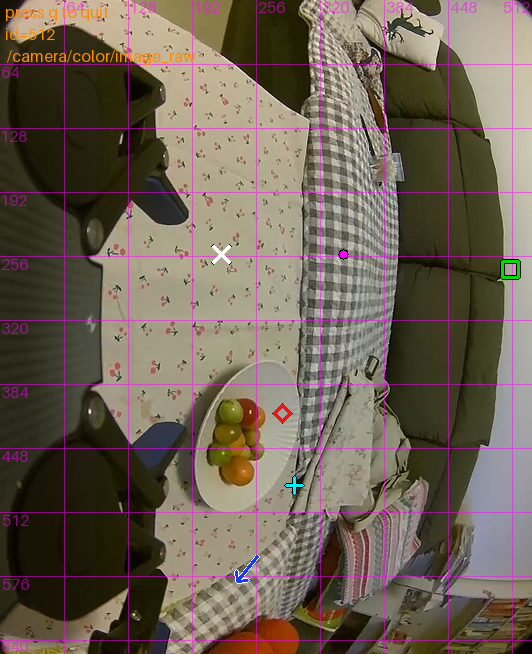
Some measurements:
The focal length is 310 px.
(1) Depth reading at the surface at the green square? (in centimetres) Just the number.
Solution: 88
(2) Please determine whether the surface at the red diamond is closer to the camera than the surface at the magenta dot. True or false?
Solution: True
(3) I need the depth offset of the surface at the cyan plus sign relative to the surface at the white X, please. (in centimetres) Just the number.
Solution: 18
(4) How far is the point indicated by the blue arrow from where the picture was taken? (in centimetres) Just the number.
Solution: 37
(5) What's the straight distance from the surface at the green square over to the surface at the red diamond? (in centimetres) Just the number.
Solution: 111
